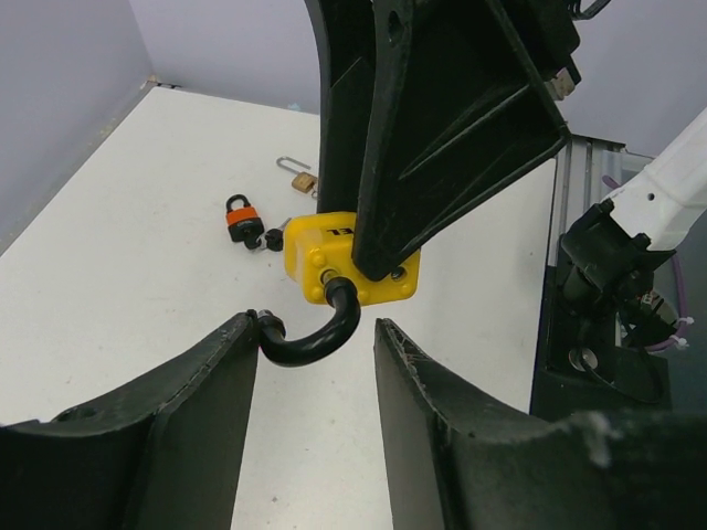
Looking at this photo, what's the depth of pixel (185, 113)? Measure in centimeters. approximately 81 cm
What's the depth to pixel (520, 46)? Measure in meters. approximately 0.14 m
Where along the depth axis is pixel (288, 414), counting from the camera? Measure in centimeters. approximately 50 cm
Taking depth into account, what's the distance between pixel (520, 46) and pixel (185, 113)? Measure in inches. approximately 31 in
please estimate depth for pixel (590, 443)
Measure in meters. approximately 0.03 m
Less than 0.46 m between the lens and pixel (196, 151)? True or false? false
